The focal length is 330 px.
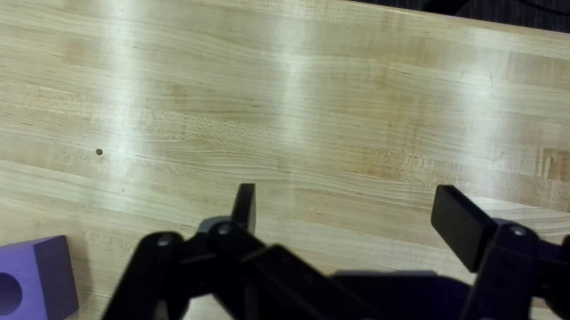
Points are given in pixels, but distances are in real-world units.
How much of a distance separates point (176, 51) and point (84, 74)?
9.3 cm

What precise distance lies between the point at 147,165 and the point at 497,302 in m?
0.305

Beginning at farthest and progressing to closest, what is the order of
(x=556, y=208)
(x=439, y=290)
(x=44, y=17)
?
1. (x=44, y=17)
2. (x=556, y=208)
3. (x=439, y=290)

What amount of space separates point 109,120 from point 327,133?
21.1 centimetres

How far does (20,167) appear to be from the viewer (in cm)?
32.4

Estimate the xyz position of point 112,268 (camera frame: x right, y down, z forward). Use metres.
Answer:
(-0.170, 0.107, 0.323)

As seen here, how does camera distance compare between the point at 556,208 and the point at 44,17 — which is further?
the point at 44,17

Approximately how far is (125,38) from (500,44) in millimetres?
345

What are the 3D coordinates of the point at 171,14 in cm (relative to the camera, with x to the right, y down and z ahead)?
(-10.7, -13.9, 30.9)

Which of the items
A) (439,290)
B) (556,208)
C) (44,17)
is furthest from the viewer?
(44,17)

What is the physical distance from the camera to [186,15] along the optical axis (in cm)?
30.8

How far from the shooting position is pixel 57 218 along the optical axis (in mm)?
326

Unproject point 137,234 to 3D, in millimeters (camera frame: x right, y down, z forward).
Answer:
(-145, 73, 320)

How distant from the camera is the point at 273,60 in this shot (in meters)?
0.304

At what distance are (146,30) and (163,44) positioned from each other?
0.067ft

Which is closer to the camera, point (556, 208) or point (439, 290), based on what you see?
point (439, 290)

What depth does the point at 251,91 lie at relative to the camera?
1.007 feet

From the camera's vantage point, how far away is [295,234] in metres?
0.307

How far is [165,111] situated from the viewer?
1.028ft

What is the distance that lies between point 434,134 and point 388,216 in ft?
0.278

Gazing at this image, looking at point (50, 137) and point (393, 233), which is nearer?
point (393, 233)

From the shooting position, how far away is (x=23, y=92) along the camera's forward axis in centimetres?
32.0

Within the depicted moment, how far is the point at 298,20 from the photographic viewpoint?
301 millimetres
